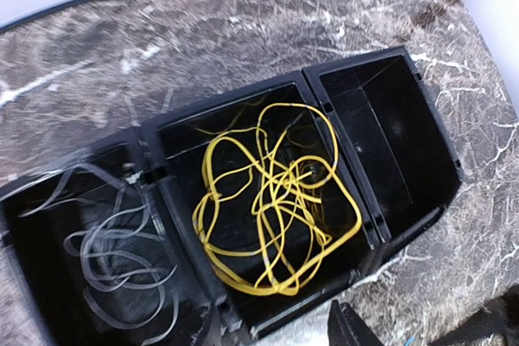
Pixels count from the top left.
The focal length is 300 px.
From which side should air be blown at the marble to move it toward the photo's middle, left or right?
Answer: left
Ignoring the half of the frame that the marble is missing from, which half remains to look at, left or right?
Answer: left
Imagine wiping the image blank with a sideways stroke beginning at the left border. Does the black three-compartment tray at (399,170) vanish ahead of the centre point?
Answer: no
If the photo were mistakenly rotated 180 degrees and then flipped left-to-right, which side of centre would the black three-compartment tray at (399,170) be on, left or right?
Answer: right
